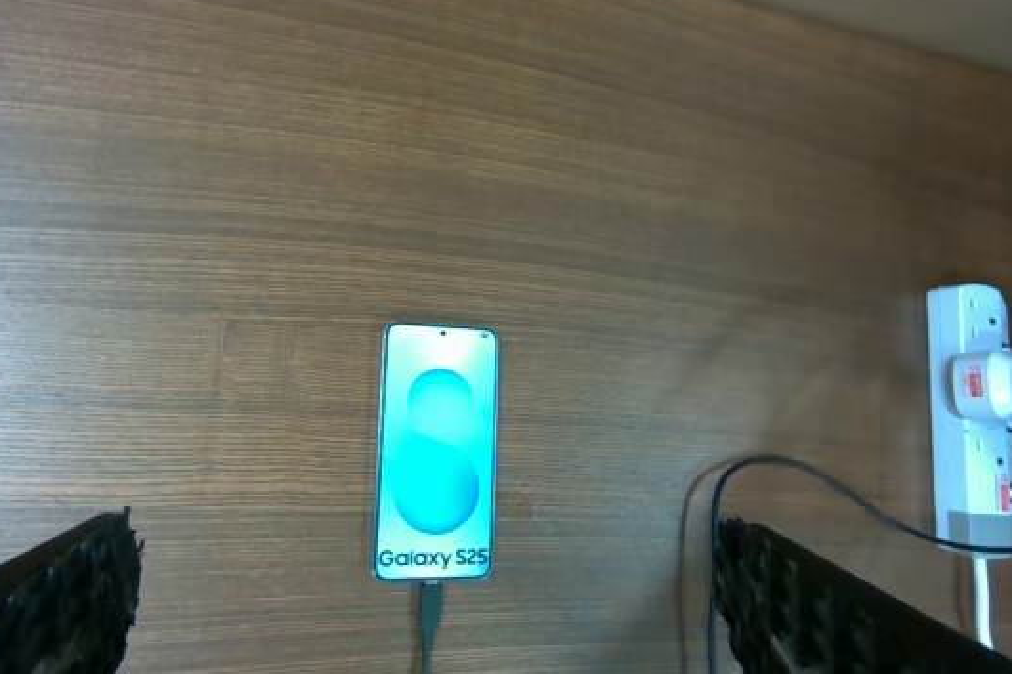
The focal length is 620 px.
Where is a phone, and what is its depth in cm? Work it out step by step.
Pixel: (434, 514)
Edges: (431, 579), (442, 327)
Size in the image = √((442 − 431)² + (579 − 327)²) = 252 px
True size ≈ 14.4 cm
Depth = focal length × true size ÷ size in the image = 620 × 14.4 ÷ 252 = 35.4 cm
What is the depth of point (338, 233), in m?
0.367
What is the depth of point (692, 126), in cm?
45.2
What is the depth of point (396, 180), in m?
0.382
